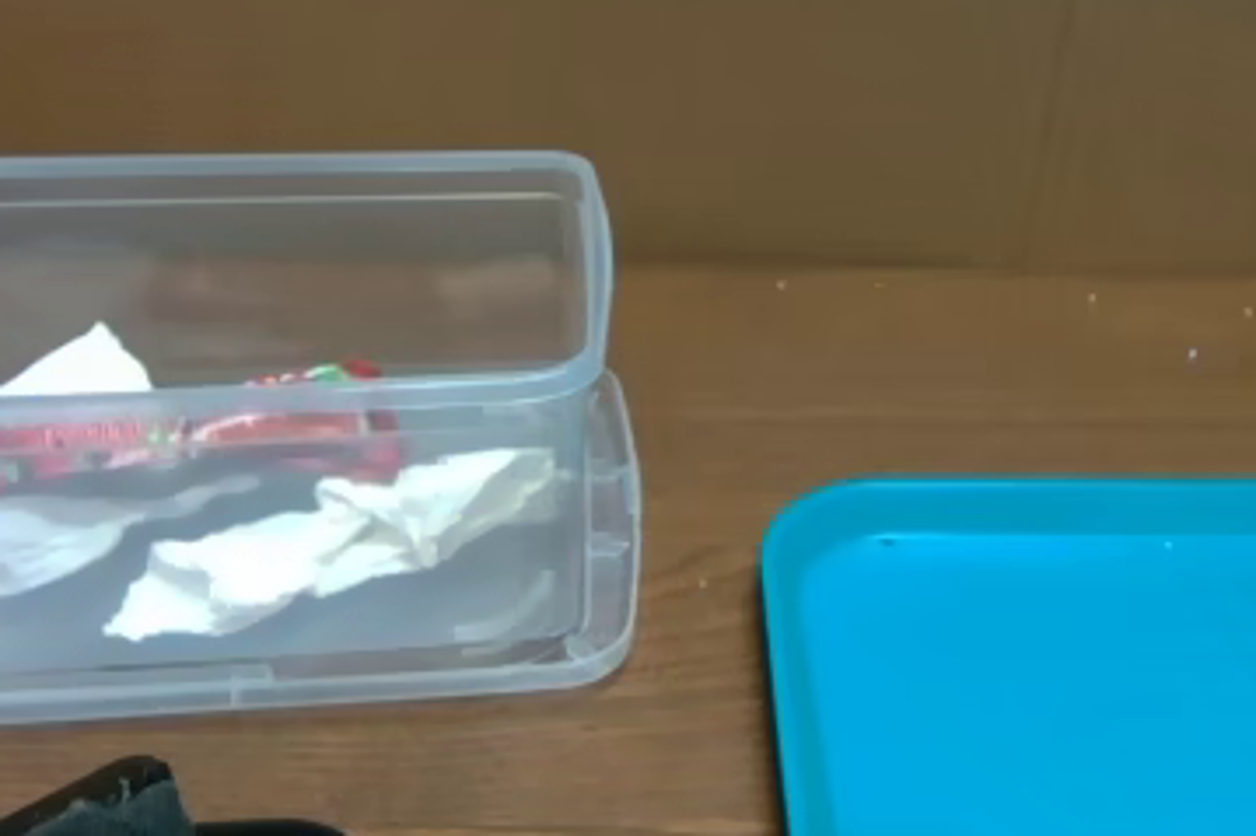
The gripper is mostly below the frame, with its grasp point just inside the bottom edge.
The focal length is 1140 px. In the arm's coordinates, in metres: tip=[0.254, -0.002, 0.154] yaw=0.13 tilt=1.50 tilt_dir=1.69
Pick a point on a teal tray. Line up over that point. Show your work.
Teal tray: at (1089, 659)
Going straight down, the gripper lands: below the picture
Error right in the picture ≈ 0.115 m
Error up in the picture ≈ 0.202 m
Picture right, in the arm's axes = (cos(yaw), sin(yaw)) = (cos(0.13), sin(0.13)) = (0.992, 0.130)
Picture up, in the arm's axes = (-sin(yaw), cos(yaw)) = (-0.130, 0.992)
Move = error right × picture right + error up × picture up = 0.115 × (0.992, 0.130) + 0.202 × (-0.130, 0.992) = (0.088, 0.215) m
New position = tip + move = (0.254, -0.002) + (0.088, 0.215) = (0.342, 0.213) m
Distance to move = √(0.088² + 0.215²) = 0.232 m
Lined up before the move (within 0.02 m)? 0.232 ≥ 0.02, so no
